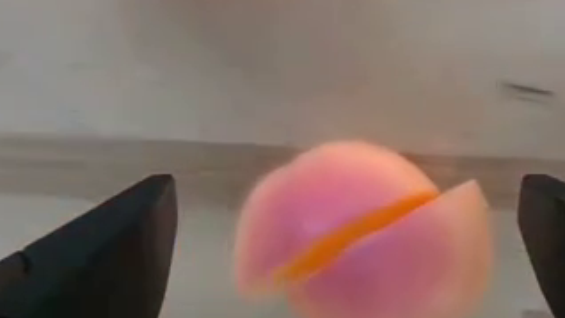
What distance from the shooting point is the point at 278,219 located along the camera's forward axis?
0.514ft

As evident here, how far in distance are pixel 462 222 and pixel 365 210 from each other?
0.093 ft

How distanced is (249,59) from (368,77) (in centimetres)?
3.3

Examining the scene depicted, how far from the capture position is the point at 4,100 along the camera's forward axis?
6.76 inches

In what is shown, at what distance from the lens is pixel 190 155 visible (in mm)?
168

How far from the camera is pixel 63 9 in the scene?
164 mm

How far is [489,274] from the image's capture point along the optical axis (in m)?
0.163

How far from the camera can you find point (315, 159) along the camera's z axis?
0.160m

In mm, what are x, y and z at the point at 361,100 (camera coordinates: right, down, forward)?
(22, -16, 158)

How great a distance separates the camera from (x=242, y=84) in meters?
0.161

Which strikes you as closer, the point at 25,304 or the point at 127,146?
the point at 25,304

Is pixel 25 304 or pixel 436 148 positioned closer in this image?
pixel 25 304

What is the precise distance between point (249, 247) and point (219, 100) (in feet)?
0.137

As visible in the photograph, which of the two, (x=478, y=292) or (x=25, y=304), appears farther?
(x=478, y=292)

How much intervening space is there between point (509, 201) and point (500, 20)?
0.163 ft

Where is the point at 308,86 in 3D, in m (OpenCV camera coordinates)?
(0.007, -0.020, 0.159)

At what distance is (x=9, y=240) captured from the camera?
0.181m
